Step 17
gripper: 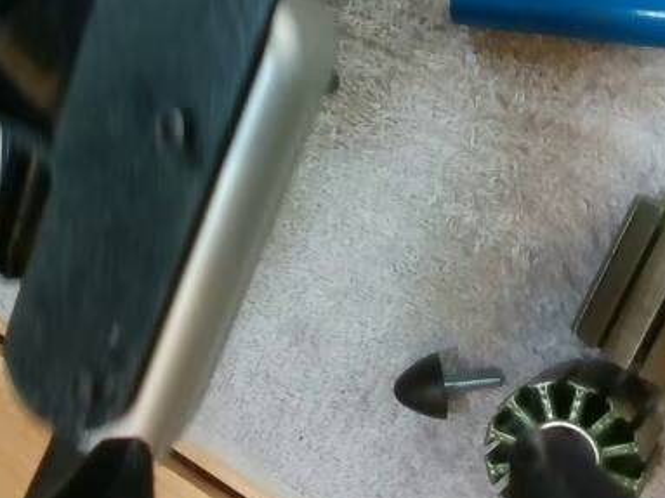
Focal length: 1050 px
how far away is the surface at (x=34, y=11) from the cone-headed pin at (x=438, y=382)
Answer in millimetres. about 183 millimetres
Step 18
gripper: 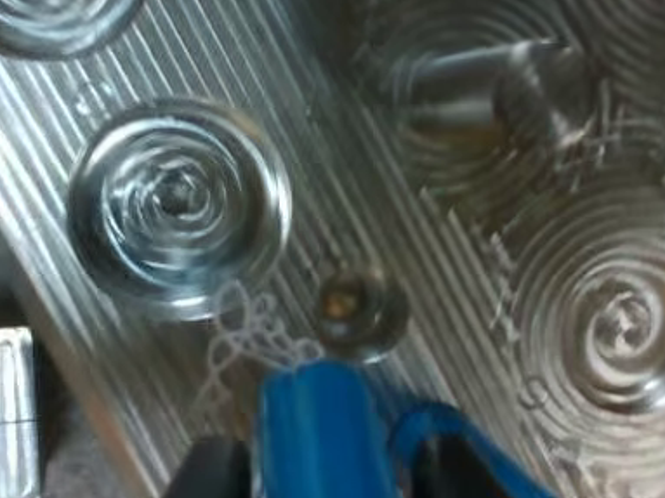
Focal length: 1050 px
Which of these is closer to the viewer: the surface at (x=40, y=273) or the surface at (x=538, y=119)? the surface at (x=538, y=119)
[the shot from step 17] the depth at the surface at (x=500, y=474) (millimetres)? about 286 millimetres
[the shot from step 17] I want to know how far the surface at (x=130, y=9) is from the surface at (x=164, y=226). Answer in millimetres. about 31 millimetres
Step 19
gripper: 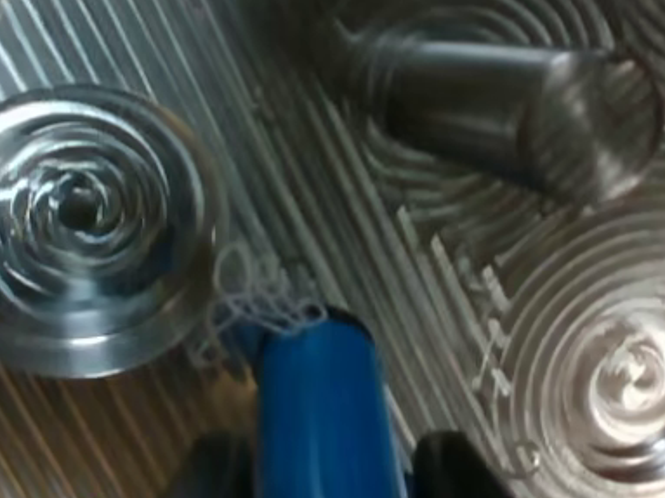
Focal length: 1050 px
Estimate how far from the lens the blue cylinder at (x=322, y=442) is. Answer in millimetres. about 116 millimetres
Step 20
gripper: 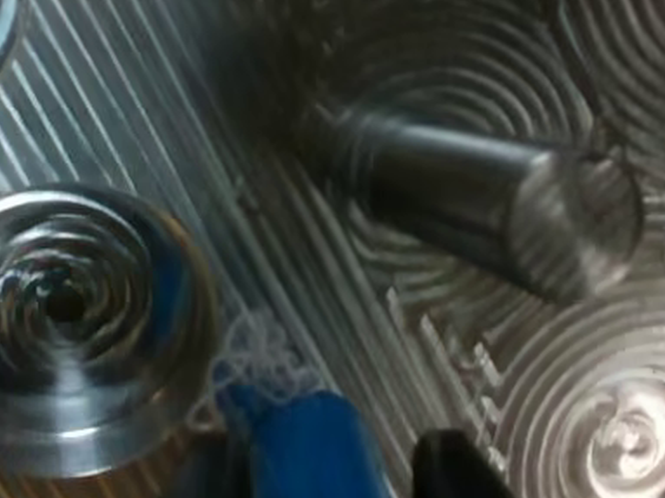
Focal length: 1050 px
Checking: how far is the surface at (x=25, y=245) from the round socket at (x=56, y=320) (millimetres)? about 12 millimetres
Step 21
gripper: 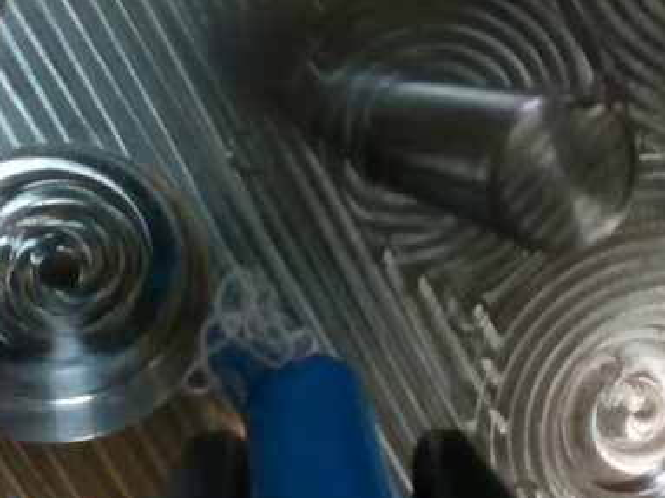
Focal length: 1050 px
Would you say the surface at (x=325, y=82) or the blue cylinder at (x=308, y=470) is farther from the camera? the surface at (x=325, y=82)
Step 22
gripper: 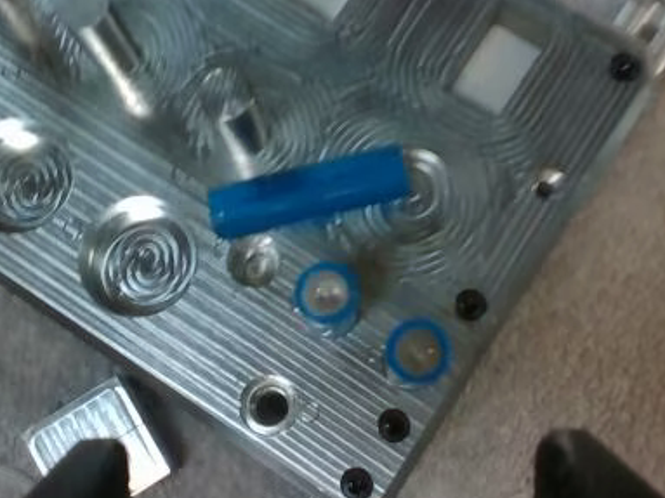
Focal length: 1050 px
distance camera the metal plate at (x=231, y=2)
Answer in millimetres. about 366 millimetres
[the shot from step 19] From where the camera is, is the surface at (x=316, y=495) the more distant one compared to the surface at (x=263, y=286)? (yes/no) no
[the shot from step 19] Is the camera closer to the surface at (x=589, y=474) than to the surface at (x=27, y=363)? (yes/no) no
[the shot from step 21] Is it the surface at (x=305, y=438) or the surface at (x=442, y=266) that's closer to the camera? the surface at (x=305, y=438)
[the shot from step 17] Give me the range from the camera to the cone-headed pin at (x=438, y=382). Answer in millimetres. about 312 millimetres
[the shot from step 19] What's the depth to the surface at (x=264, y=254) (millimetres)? about 150 millimetres
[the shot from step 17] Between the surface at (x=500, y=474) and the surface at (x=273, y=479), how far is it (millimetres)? about 93 millimetres
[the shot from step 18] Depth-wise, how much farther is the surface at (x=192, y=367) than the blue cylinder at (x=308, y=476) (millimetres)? about 84 millimetres
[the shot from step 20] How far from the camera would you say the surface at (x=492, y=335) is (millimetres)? about 161 millimetres
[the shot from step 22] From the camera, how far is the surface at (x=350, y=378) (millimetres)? about 344 millimetres
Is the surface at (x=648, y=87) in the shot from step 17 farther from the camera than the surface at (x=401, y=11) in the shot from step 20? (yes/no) yes
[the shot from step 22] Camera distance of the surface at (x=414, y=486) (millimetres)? about 394 millimetres
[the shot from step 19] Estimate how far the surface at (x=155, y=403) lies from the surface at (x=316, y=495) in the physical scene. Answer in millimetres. about 49 millimetres
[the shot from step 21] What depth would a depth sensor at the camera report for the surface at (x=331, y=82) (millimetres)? about 144 millimetres
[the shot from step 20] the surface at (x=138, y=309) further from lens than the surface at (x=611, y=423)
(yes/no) no
